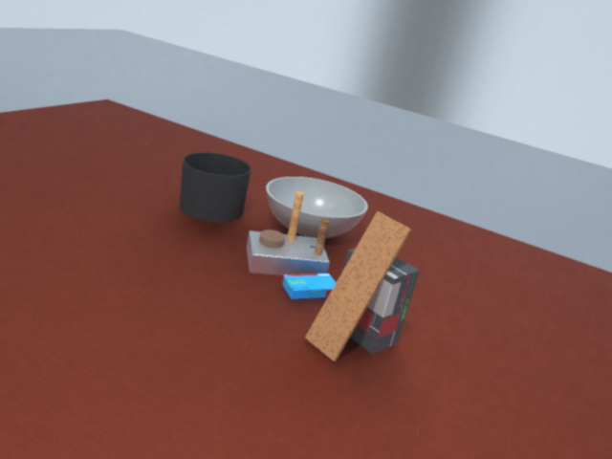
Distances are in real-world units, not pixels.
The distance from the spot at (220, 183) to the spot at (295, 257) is 0.16 m.
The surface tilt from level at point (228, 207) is 88°.
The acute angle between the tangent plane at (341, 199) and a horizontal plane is 66°.
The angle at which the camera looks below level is 24°.
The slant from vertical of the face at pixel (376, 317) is 0°.
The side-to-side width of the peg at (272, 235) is 0.03 m.
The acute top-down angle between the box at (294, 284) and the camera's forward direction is 63°.
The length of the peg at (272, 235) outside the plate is 0.01 m.
